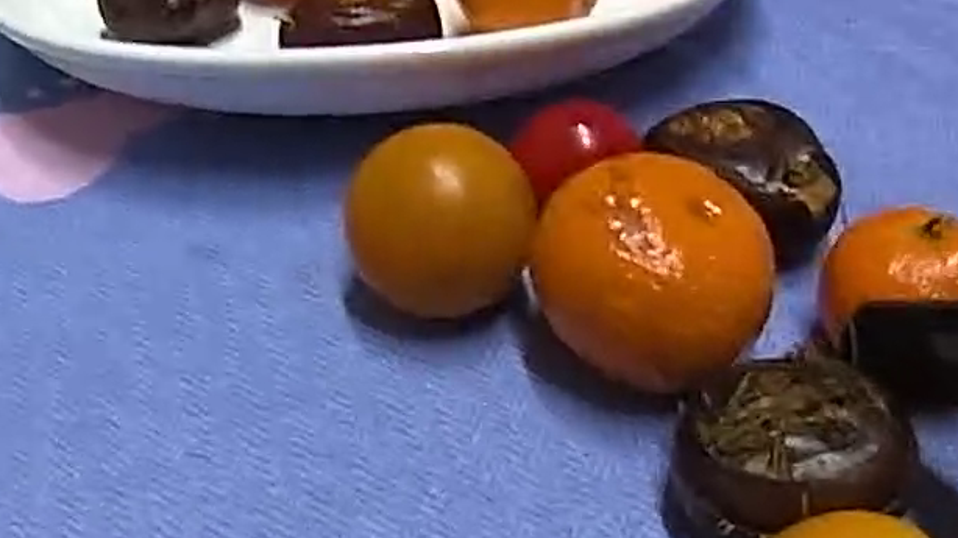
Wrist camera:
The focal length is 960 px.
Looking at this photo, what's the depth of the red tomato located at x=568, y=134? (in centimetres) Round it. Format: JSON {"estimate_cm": 19}
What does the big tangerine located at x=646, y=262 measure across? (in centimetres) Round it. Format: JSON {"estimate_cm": 4}
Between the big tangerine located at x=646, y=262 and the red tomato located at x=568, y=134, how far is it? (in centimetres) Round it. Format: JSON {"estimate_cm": 5}
